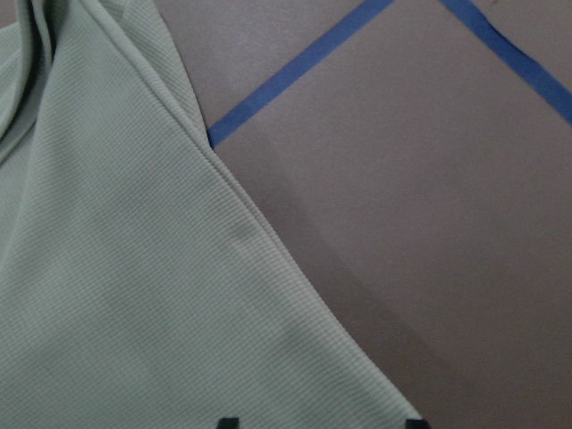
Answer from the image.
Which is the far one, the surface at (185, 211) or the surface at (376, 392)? surface at (185, 211)
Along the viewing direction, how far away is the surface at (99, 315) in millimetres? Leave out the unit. 189
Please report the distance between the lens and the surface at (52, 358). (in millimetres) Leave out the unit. 189
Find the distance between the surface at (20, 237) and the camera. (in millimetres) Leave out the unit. 207
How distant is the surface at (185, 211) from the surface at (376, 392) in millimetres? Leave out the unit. 111
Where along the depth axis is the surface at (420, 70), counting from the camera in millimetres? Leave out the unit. 192
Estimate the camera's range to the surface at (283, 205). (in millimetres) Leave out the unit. 192
